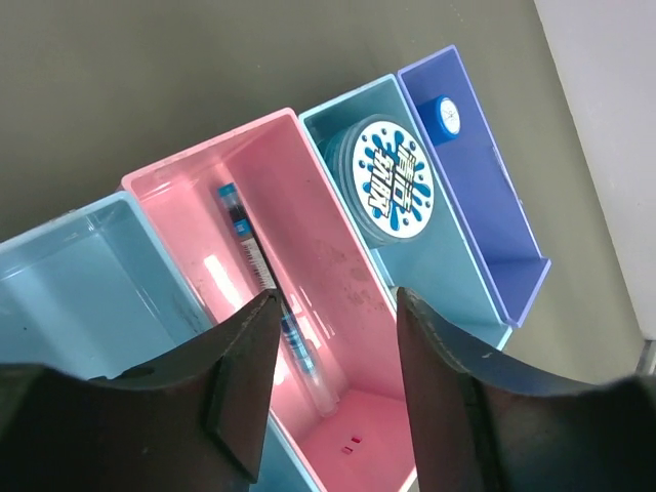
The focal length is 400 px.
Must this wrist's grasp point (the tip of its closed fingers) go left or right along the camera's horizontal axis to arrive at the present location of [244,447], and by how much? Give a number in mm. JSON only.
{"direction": "left", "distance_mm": 22}

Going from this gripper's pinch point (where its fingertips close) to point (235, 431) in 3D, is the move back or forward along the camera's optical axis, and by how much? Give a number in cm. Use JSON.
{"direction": "back", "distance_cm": 6.0}

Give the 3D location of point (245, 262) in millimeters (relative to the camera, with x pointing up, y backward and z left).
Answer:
(-9, -219, 48)

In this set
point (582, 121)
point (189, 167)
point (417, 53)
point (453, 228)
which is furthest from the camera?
point (582, 121)

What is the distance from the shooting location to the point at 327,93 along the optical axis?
276 mm

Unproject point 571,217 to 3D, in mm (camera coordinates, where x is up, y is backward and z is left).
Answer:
(37, -512, -307)

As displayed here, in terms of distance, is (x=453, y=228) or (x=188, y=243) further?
(x=453, y=228)

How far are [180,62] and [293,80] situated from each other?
0.073 metres

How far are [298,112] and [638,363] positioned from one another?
656mm

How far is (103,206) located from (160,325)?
0.282ft

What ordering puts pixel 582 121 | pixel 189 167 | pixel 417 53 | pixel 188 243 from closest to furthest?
pixel 189 167 → pixel 188 243 → pixel 417 53 → pixel 582 121

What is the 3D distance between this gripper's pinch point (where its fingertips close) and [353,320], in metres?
0.067

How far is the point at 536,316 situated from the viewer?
42.2cm

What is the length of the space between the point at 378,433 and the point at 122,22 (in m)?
0.245

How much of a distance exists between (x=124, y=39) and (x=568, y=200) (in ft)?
1.701

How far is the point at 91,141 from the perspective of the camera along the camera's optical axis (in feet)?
0.596

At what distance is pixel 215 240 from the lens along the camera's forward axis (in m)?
0.210

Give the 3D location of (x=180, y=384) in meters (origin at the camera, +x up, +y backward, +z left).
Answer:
(-0.022, -0.063, 0.024)

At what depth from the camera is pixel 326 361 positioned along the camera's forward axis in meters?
0.244

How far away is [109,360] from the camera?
17.3 centimetres

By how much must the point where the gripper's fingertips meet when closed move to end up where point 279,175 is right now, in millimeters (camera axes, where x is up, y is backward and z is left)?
(53, -40, 26)

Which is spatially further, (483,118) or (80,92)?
(483,118)

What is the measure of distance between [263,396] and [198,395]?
0.058 metres

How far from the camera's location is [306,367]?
23.3cm

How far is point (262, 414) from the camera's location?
0.119 metres

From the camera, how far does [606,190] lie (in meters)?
0.614

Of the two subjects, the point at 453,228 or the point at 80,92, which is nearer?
the point at 80,92
